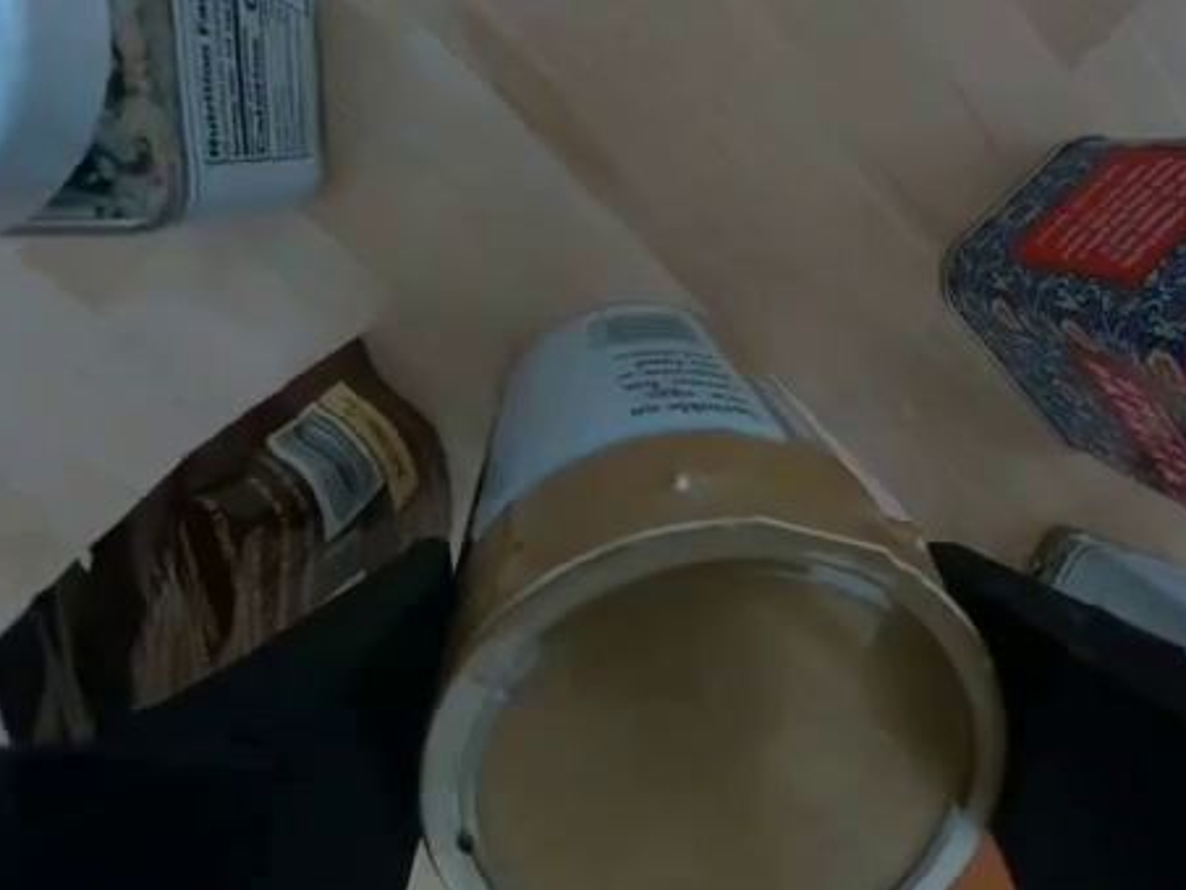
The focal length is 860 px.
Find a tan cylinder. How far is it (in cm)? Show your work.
Pixel: (721, 715)
Edges: (464, 602), (949, 602)
Apparent size = 949 - 464 = 485 px
Real size ≈ 4.6 cm
Depth = focal length * real size / apparent size = 860 * 4.6 / 485 = 8.2 cm
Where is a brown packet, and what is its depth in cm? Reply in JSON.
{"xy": [307, 493], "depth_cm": 12.7}
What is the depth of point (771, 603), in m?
0.081
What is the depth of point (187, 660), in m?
0.092
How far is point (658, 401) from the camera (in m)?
0.108
